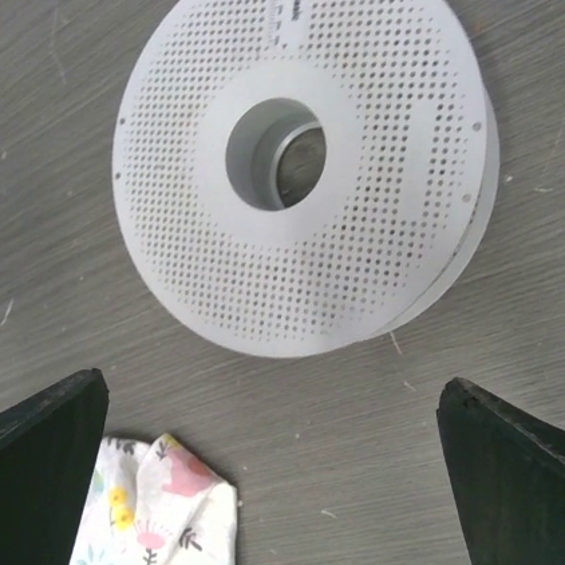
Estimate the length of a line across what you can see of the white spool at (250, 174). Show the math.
Real span ≈ 20.6 cm
Edges: (113, 174), (497, 174)
Span in the image = 497 - 113 = 384 px
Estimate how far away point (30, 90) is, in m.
0.435
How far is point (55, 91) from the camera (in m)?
0.425
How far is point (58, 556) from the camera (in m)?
0.121
